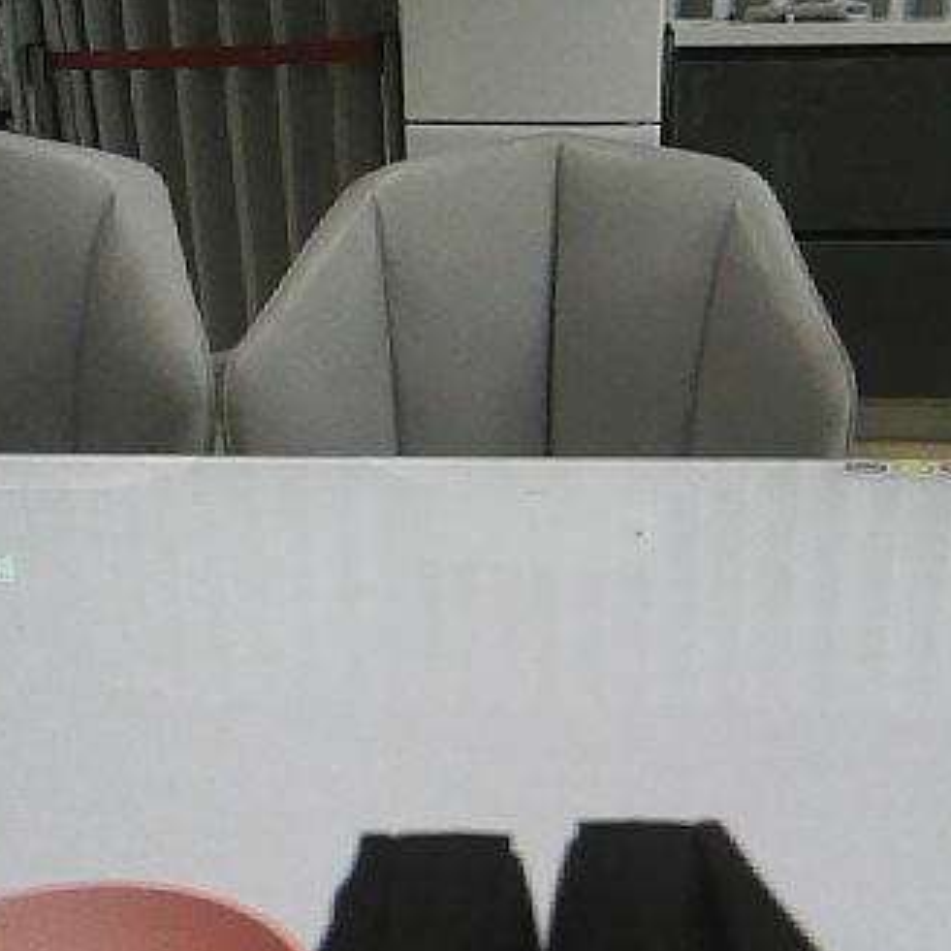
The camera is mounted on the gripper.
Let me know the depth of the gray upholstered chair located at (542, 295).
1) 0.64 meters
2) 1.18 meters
2) 1.18 meters
